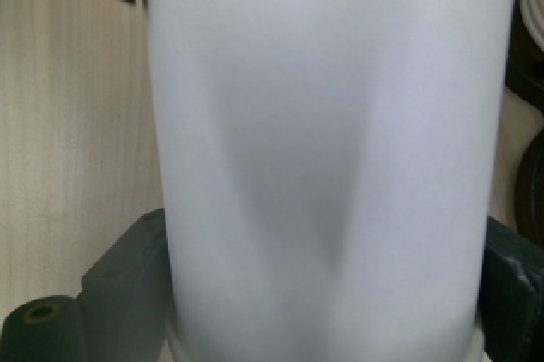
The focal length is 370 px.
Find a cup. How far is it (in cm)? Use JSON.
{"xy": [326, 172], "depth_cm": 5.5}
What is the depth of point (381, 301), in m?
0.060
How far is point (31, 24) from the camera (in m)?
0.162
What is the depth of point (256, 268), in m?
0.061
